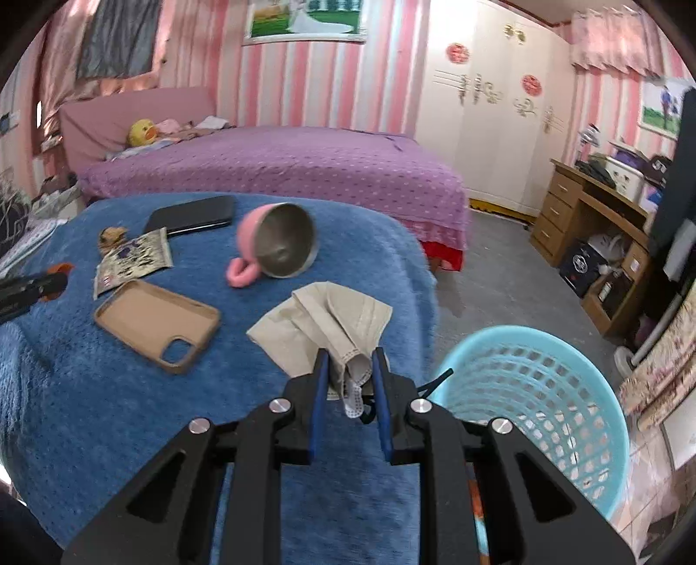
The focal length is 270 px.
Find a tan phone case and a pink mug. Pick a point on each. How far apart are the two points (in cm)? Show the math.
Tan phone case: pixel (143, 314), depth ≈ 20.8 cm
Pink mug: pixel (276, 236), depth ≈ 30.9 cm
Offset in the image plane ≈ 14.7 cm
Depth offset = 30.9 - 20.8 = 10.1 cm
Distance = sqrt(offset in the image plane^2 + depth offset^2) = sqrt(14.7^2 + 10.1^2) = 17.8 cm
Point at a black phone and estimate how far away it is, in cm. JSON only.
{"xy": [201, 214], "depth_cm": 35.4}
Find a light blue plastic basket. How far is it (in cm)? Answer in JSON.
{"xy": [523, 375], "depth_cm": 27.0}
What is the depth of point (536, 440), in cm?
25.6
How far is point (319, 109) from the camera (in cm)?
236.1
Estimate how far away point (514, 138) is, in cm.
180.6
